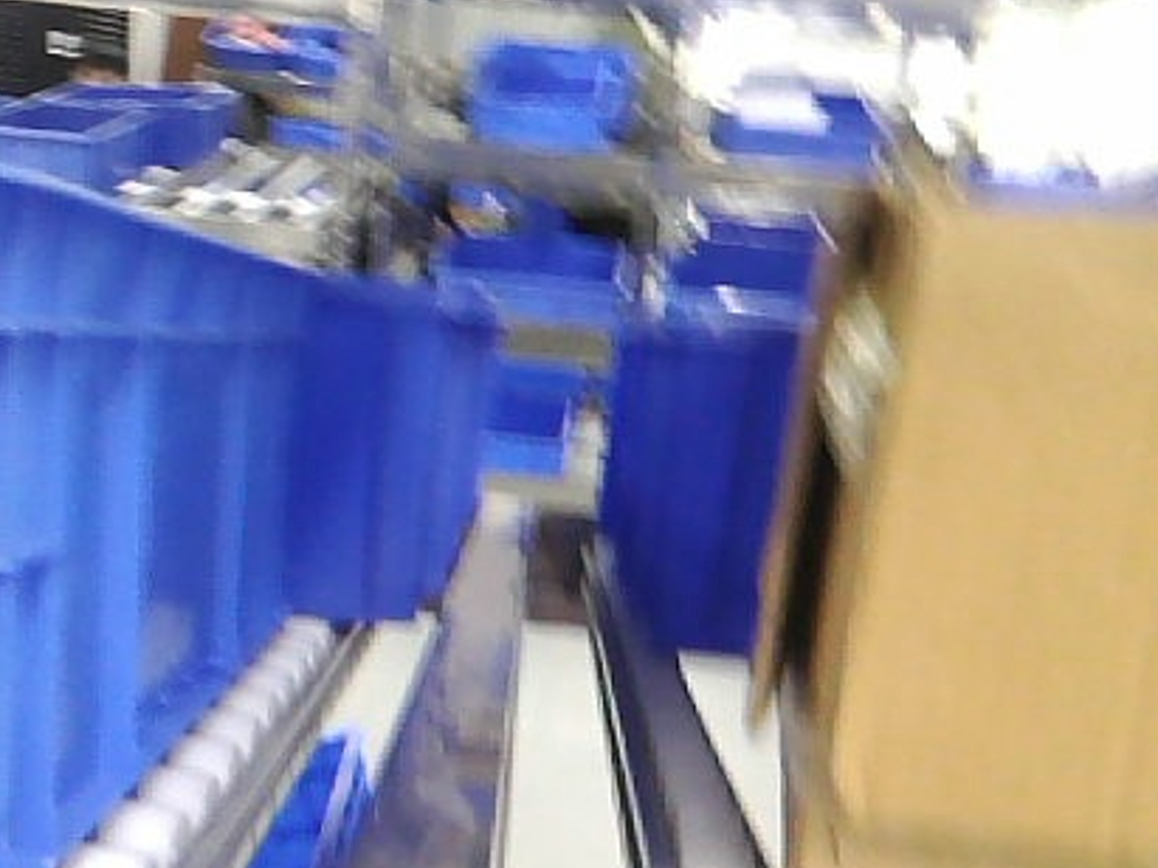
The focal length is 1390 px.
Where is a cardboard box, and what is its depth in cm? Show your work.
Location: (1024, 576)
Edge pixels: (1021, 204), (1021, 855)
Size in pixels = 855 - 204 = 651 px
Actual size ~ 14.9 cm
Distance from the camera = focal length * actual size / size in pixels = 1390 * 14.9 / 651 = 31.8 cm
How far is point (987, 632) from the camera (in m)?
0.324
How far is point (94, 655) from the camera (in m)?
0.362
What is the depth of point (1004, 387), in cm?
31.6
